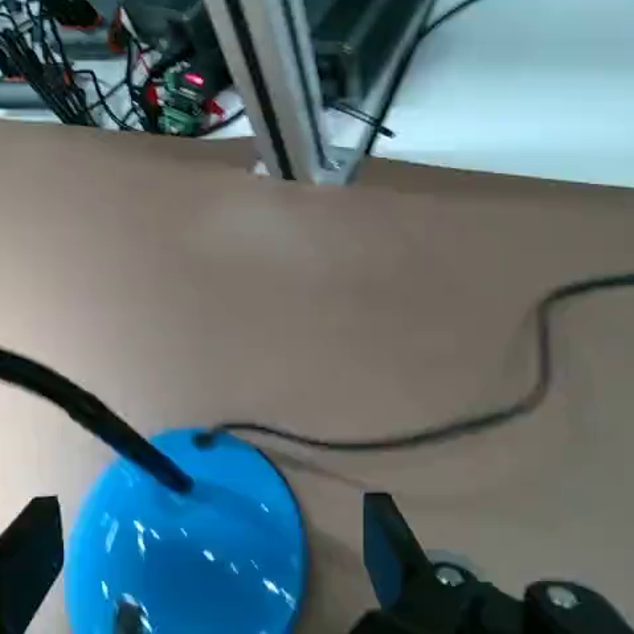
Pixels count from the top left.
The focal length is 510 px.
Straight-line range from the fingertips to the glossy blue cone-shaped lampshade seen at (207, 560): 0.127 meters.
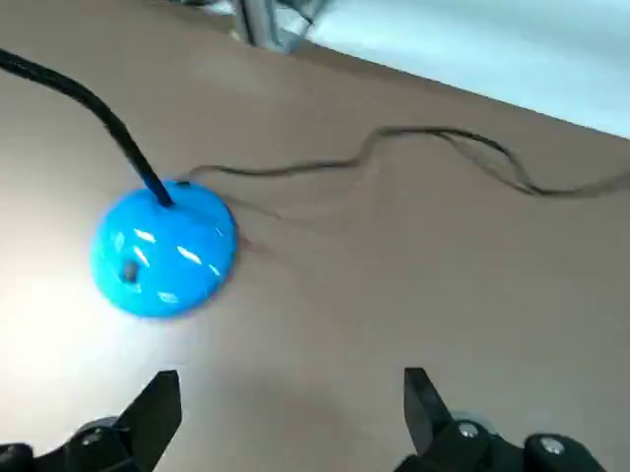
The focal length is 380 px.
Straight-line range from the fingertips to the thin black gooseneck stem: 0.239 meters.
